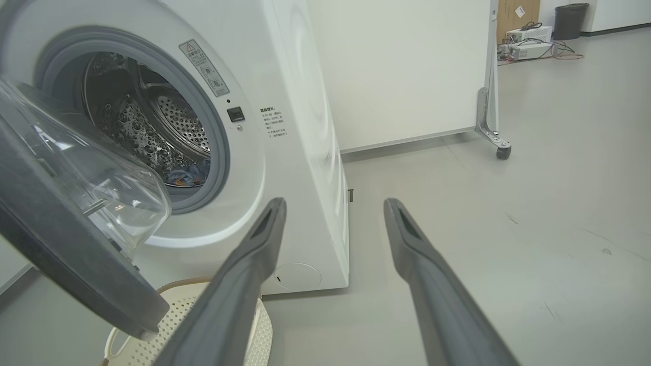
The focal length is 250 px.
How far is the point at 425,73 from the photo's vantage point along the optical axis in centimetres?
92.1

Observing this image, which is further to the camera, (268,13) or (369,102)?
(369,102)

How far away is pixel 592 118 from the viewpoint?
2.989 ft

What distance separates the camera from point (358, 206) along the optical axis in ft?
2.80

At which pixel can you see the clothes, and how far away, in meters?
(185,176), 0.545 meters

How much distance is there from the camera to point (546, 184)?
0.69 m

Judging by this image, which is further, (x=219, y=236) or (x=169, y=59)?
(x=219, y=236)

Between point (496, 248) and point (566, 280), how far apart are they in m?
0.13

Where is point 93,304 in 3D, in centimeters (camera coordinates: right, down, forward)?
(-18.0, 7.8, 19.2)

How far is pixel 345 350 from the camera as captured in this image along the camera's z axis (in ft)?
1.52

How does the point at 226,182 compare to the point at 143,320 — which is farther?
the point at 226,182

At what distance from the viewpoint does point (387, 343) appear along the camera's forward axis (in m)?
0.45

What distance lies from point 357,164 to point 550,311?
853 millimetres

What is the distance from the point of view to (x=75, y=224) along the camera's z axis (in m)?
0.18

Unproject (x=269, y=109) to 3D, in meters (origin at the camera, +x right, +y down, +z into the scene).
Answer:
(-0.075, -0.129, 0.344)

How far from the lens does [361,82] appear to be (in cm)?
95.1

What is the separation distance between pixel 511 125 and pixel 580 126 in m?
0.22

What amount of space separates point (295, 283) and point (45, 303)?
38.41 inches

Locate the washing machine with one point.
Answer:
(254, 177)
